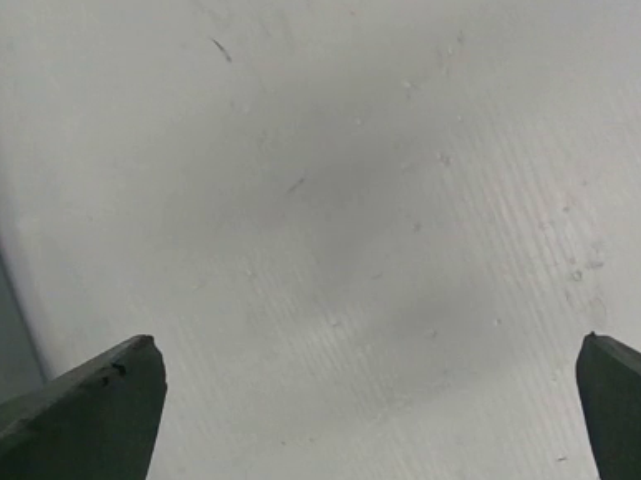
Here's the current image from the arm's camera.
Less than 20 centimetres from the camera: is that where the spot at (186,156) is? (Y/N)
N
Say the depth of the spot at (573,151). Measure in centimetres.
Roughly 30.8 centimetres.
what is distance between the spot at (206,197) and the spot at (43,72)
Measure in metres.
~0.092 metres
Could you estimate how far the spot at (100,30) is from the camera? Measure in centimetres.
I'd estimate 33.0 centimetres.
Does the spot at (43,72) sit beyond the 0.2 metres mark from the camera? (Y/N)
Y
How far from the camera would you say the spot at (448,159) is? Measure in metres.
The depth is 0.315 metres.
